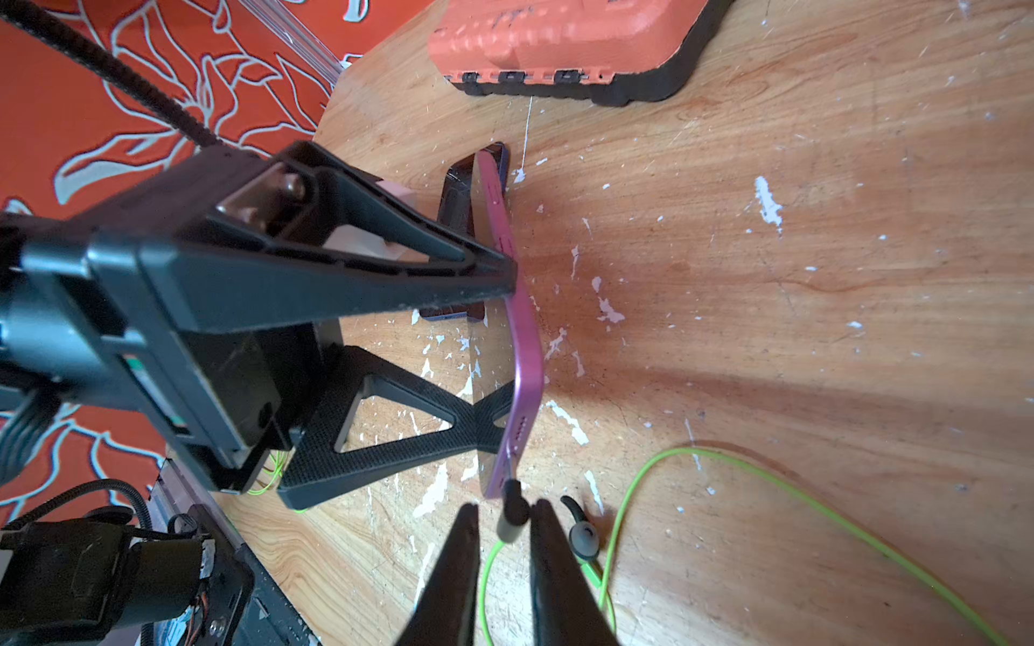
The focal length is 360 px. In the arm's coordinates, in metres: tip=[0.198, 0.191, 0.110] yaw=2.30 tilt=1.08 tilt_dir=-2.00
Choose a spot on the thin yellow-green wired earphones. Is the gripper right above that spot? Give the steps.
Thin yellow-green wired earphones: pixel (814, 503)
Where the gripper would land: (636, 520)
Offset right in the picture ≈ 0.066 m
Offset up in the picture ≈ 0.005 m
Picture right, in the arm's axes = (cos(yaw), sin(yaw)) = (cos(2.30), sin(2.30)) = (-0.666, 0.746)
Picture up, in the arm's axes = (-sin(yaw), cos(yaw)) = (-0.746, -0.666)
Move = offset right × picture right + offset up × picture up = 0.066 × (-0.666, 0.746) + 0.005 × (-0.746, -0.666) = (-0.048, 0.046) m
Goal = tip + move = (0.198, 0.191) + (-0.048, 0.046) = (0.150, 0.237) m
Length of the move = √((-0.048)² + 0.046²) = 0.066 m
Lined up (within 0.02 m)? 0.066 ≥ 0.02, so no
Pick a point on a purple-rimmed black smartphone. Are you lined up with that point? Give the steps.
Purple-rimmed black smartphone: pixel (521, 335)
Where the gripper would land: (636, 520)
Offset right in the picture ≈ 0.009 m (measured parallel to the ground, though from here the point appears left of the landing spot)
Offset up in the picture ≈ 0.046 m
Picture right, in the arm's axes = (cos(yaw), sin(yaw)) = (cos(2.30), sin(2.30)) = (-0.666, 0.746)
Picture up, in the arm's axes = (-sin(yaw), cos(yaw)) = (-0.746, -0.666)
Move = offset right × picture right + offset up × picture up = 0.009 × (-0.666, 0.746) + 0.046 × (-0.746, -0.666) = (-0.040, -0.024) m
Goal = tip + move = (0.198, 0.191) + (-0.040, -0.024) = (0.158, 0.167) m
Length of the move = √((-0.040)² + (-0.024)²) = 0.047 m
Lined up (within 0.02 m)? 0.047 ≥ 0.02, so no
